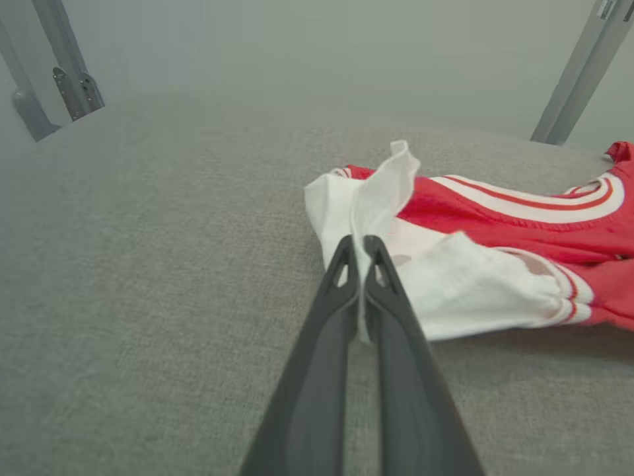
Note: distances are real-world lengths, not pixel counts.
measured distance the spot at <35, 131> to the spot at <24, 67>:
0.121 m
the spot at <444, 18> depth estimate:
0.504 m
the spot at <253, 83> rearward offset from the spot at <37, 411>:
0.525 m
the spot at <24, 67> camera distance:
0.631 m
camera proximity the spot at <100, 386> vs the spot at <474, 321>:
the spot at <474, 321>
range to the spot at <35, 131>:
0.662 m
